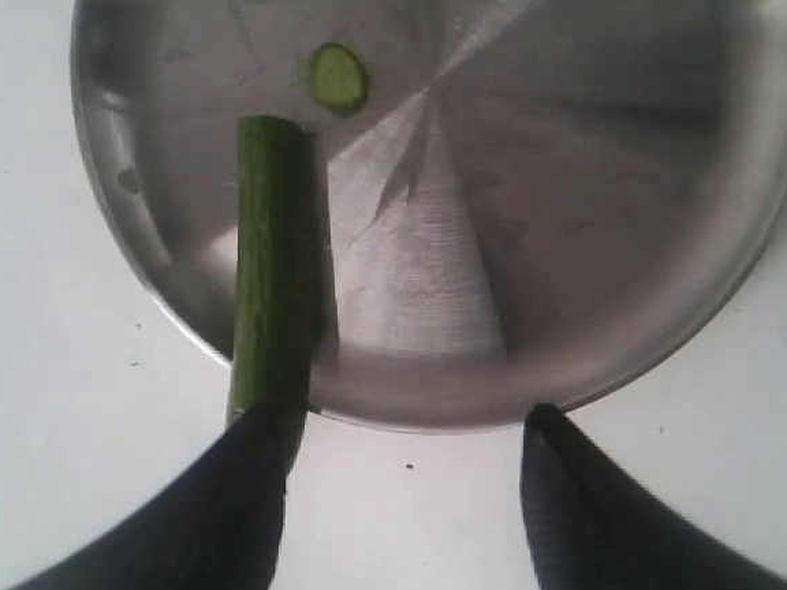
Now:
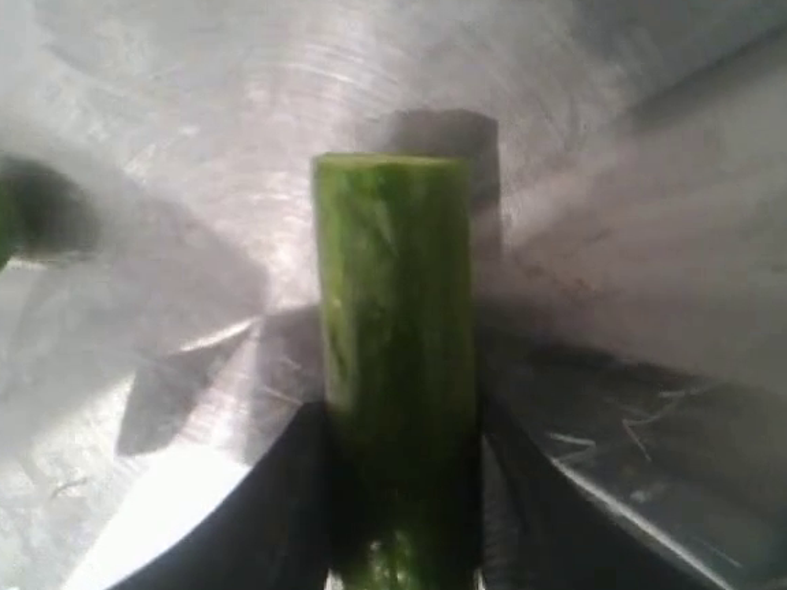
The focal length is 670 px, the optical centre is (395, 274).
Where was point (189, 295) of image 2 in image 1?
[401, 37]
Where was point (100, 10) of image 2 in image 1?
out of view
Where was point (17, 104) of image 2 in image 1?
out of view
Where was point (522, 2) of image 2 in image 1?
out of view
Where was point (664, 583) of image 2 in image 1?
on the gripper
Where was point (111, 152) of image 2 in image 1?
out of view
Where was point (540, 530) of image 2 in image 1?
on the gripper
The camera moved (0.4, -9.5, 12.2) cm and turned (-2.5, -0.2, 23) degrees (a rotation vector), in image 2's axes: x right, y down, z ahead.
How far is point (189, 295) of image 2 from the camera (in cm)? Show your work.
Same point in image 1: (401, 37)
Lens distortion: small
With the camera's turn undone = (401, 37) rotated by (2.5, 0.2, -23) degrees = (303, 21)
Shift in y = 21 - 295 = -274 px
Pixels from centre = 21 - 274 = -253 px
Depth = (focal length * move down - pixels from centre * move ahead) / shift = (670 * (-9.5) - (-253) * 12.2) / (-274) = (-6365 - (-3086.6)) / (-274) = -3278.4 / (-274) = 12.0 cm
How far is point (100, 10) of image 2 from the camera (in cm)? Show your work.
Same point in image 1: out of view, so can't triangulate
Estimated depth ≈ 11.7 cm
